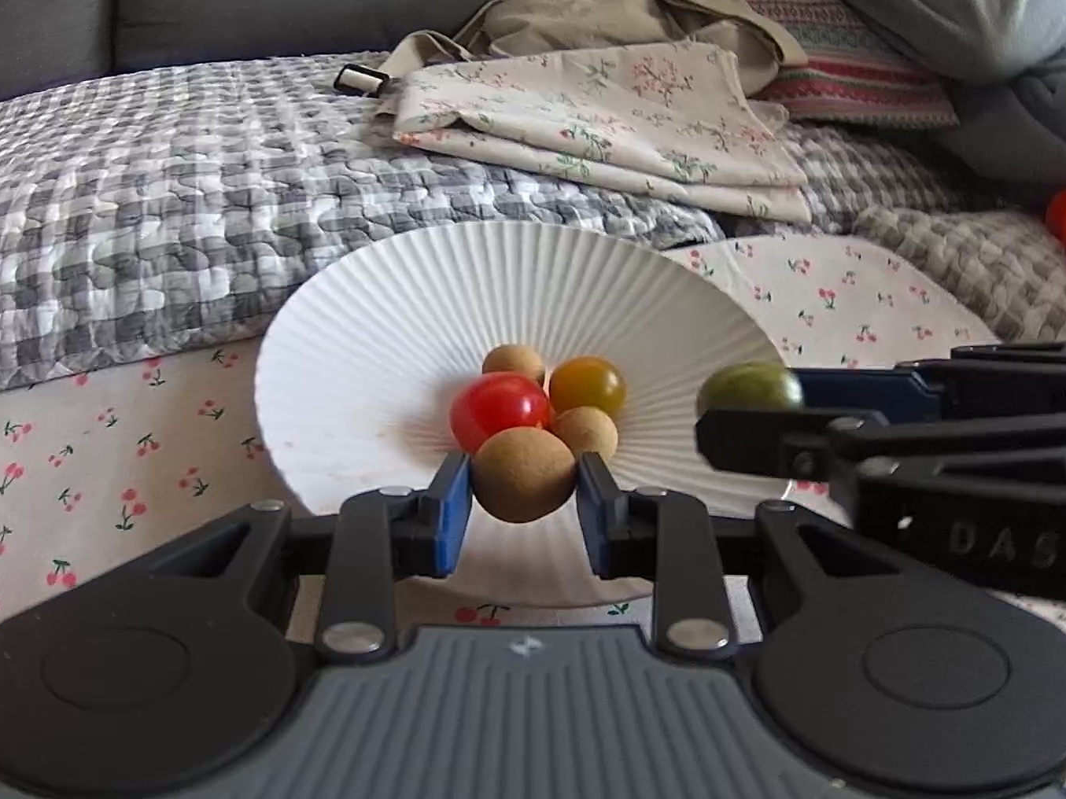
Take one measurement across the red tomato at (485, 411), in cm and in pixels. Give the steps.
Real span ≈ 3.7 cm
Edge pixels: (450, 425), (541, 389)
Span in pixels = √((541 - 450)² + (425 - 389)²) = 98 px
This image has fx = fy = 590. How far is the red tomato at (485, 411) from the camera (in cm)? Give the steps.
Depth = focal length × real span / span in pixels = 590 × 3.7 / 98 = 22.3 cm
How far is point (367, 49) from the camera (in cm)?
66.1
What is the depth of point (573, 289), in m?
0.296
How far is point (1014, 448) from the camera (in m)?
0.077
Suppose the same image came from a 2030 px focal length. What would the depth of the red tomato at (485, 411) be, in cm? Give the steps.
Depth = focal length × real span / span in pixels = 2030 × 3.7 / 98 = 76.6 cm
